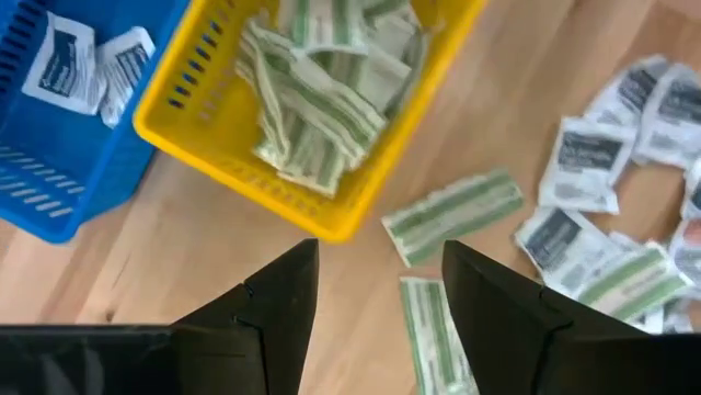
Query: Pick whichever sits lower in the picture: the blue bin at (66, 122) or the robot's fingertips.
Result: In the picture, the robot's fingertips appear lower than the blue bin at (66, 122).
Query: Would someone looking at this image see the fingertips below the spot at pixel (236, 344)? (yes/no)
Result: No.
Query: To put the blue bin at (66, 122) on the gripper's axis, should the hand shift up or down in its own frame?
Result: It's up in the gripper's frame.
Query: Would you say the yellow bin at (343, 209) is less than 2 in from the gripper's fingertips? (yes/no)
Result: No
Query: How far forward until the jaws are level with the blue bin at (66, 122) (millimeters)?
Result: Around 118 mm to go.
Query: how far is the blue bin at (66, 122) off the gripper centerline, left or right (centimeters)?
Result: I'd say 18.4 cm to the left.
